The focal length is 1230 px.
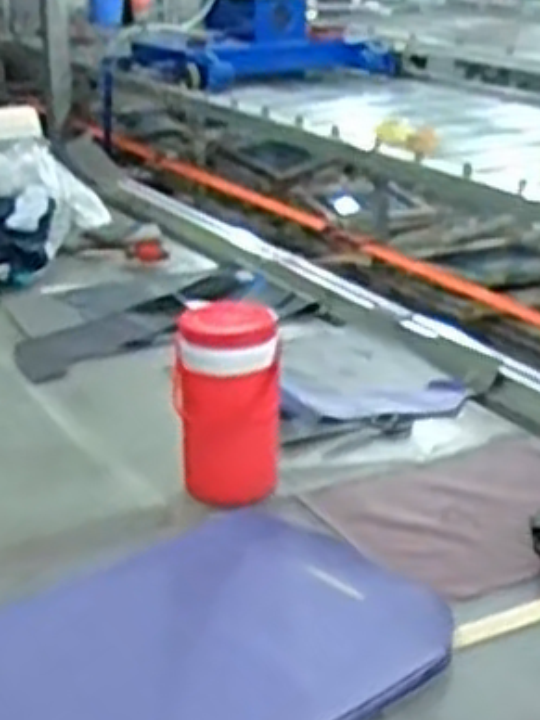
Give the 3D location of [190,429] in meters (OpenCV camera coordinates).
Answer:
(-0.108, 0.094, 1.639)

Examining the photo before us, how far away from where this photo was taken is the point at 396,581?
4.799 feet

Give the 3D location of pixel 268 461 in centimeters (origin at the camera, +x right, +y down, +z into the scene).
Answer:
(-0.3, 14.0, 168.4)

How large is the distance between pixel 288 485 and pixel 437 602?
1.241 ft

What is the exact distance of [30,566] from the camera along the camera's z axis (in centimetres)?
156.1

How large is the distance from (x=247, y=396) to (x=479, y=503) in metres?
0.34

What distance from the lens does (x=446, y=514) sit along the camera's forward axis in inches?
64.08

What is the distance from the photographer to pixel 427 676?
1287 mm

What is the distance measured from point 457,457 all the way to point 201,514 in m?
0.43

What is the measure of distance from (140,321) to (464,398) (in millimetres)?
746

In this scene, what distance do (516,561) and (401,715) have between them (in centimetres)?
36.4

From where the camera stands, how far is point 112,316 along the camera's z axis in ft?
8.23

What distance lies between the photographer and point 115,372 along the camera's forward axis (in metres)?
2.14

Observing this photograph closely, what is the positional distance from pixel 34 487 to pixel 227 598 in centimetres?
49.9

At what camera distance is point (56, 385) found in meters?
2.18

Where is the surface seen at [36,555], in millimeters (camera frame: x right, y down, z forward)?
(-302, 254, 1566)

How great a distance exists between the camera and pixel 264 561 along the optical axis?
4.866ft

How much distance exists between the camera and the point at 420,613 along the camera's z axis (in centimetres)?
140.5
